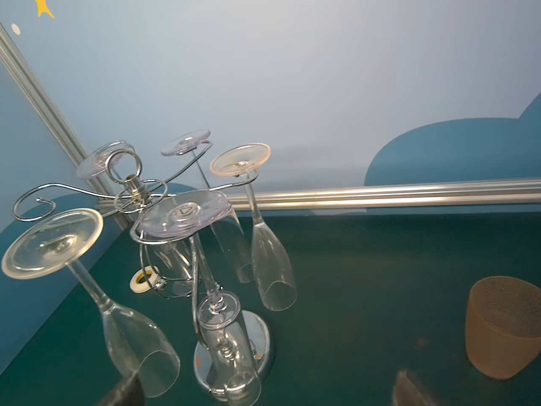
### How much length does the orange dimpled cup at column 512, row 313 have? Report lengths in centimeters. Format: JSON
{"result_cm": 11.8}

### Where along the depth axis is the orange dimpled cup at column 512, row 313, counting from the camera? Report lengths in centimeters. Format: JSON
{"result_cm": 34.1}

